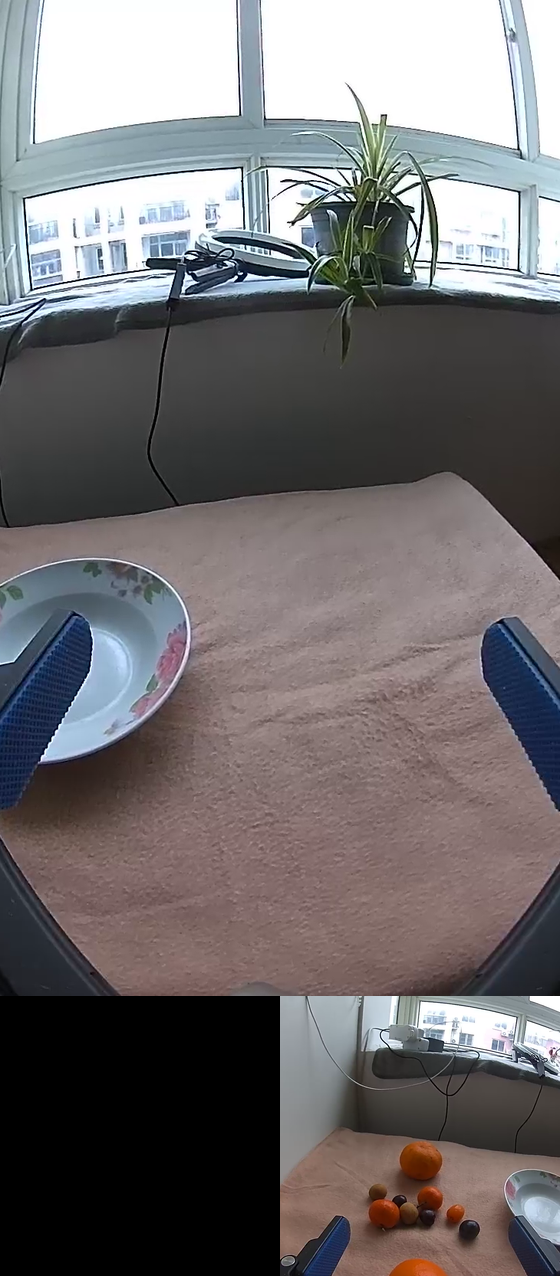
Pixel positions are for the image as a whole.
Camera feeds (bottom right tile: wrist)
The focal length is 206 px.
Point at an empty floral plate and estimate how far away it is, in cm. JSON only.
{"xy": [549, 1207], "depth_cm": 31.0}
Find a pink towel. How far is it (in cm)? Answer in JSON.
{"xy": [483, 1272], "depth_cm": 21.2}
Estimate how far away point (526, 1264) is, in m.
0.08
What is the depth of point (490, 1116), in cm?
55.9
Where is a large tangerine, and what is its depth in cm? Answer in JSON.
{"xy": [421, 1159], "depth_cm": 33.1}
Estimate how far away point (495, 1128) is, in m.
0.58
